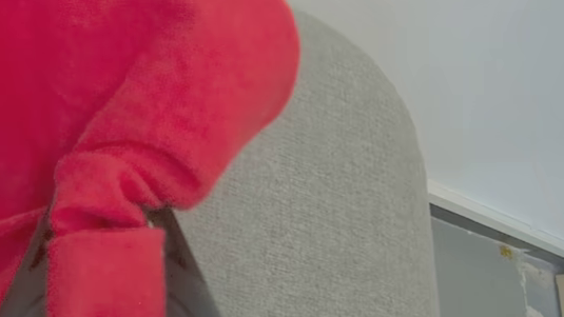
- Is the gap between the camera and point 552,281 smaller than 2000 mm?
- yes
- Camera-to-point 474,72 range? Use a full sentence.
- The estimated depth of point 474,72 from the camera is 540 mm.
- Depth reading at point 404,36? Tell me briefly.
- The depth at point 404,36 is 486 mm.
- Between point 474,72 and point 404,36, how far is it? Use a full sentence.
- A string stretched from point 404,36 to point 474,72 would measure 92 mm.
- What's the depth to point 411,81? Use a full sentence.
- From where the picture was taken, point 411,81 is about 543 mm away.
